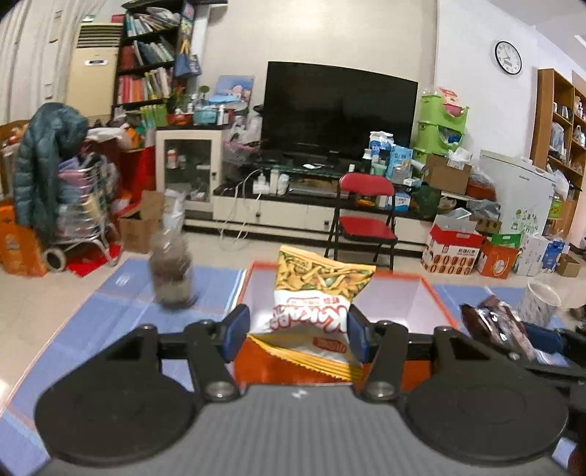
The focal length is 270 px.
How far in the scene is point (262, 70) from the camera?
1.842 meters

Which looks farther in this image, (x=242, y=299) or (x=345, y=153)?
(x=345, y=153)

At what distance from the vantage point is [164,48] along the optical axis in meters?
1.490

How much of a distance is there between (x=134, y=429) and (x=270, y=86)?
6.339 feet

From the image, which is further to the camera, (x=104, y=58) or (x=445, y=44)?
(x=445, y=44)

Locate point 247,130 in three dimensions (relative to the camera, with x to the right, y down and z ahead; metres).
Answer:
(-0.369, -0.757, 1.708)

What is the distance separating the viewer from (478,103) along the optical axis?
1.737 metres

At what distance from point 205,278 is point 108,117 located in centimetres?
207.1

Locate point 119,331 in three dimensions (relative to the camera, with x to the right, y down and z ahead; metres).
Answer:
(-0.297, 0.145, 0.357)

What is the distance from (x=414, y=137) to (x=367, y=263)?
3.722 ft

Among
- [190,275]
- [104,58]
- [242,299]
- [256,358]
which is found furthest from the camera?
[104,58]

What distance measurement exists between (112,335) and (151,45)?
2192mm

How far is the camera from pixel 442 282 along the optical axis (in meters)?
1.453

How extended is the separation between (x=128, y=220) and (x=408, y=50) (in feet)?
7.834

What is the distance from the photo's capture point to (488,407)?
43mm

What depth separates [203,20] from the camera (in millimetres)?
1570

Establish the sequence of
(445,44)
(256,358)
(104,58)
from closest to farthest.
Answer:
(256,358), (104,58), (445,44)

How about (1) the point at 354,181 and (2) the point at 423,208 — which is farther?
(2) the point at 423,208

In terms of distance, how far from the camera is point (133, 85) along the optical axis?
1617 mm

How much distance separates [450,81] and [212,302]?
2.351 metres

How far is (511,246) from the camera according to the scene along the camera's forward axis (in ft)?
4.771

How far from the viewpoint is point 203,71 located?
1826 millimetres

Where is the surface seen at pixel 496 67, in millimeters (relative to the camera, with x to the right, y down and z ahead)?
(1737, -1563, 1575)
